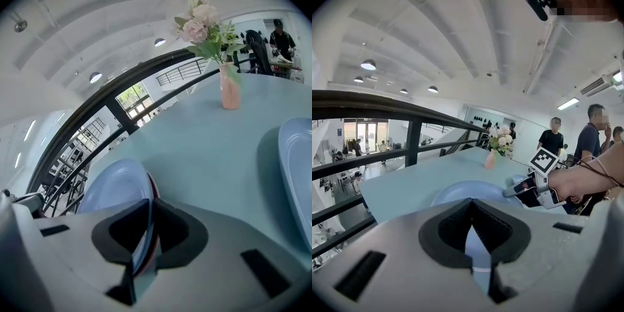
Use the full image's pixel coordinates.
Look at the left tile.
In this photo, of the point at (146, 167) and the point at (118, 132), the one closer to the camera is the point at (146, 167).
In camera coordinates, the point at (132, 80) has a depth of 37.4 centimeters.
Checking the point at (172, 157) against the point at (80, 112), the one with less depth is the point at (172, 157).
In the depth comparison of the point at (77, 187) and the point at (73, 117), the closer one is the point at (73, 117).
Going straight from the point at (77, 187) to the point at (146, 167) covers 267.8 centimeters.
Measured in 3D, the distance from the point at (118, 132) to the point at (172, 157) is 40.7 centimeters.
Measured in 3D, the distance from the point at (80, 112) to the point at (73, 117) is 4.6 centimeters.
